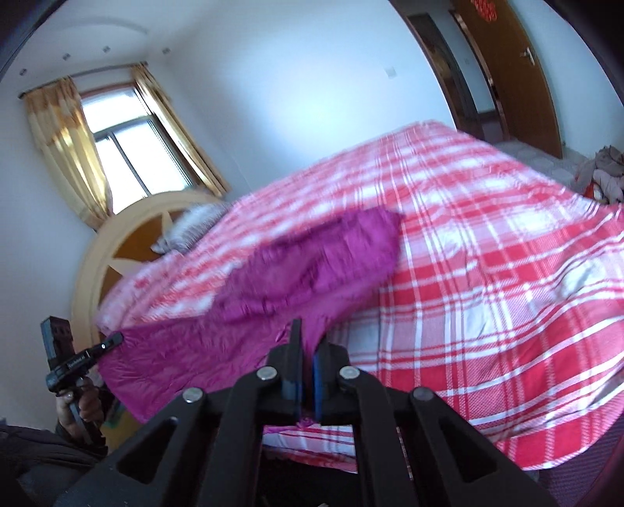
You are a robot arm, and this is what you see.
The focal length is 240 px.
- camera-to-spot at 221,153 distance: 7.7 feet.
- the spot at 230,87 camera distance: 6.1 feet.
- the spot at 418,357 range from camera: 0.7 feet.
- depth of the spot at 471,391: 0.5 feet.
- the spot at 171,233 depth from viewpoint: 4.7 feet.
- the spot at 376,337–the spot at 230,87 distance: 8.7 feet.
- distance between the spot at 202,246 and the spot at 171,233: 1.4 feet.
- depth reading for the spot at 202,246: 4.0 feet.
